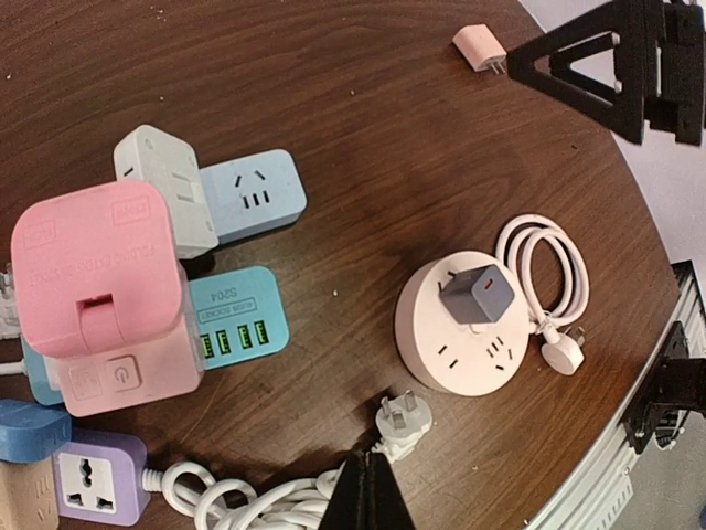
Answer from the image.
Prompt: Checking: how far is point (504, 182) from my camera right now? Roughly is fine.
Response: around 32 cm

Prompt: Where along the depth axis is the round pink socket at (436, 359), counting from the camera? Roughly is fine.
Response: around 23 cm

Prompt: Depth reading at point (158, 329)? Roughly is fine.
Response: around 11 cm

Prompt: How far off is point (388, 91) from whoever took this picture? Roughly is fine.
Response: around 29 cm

Prompt: Camera distance of the grey plug at (474, 293)? Roughly is fine.
Response: around 21 cm

Prompt: I need to know: is point (330, 115) over 50 cm from the camera? (Y/N)
Response: N

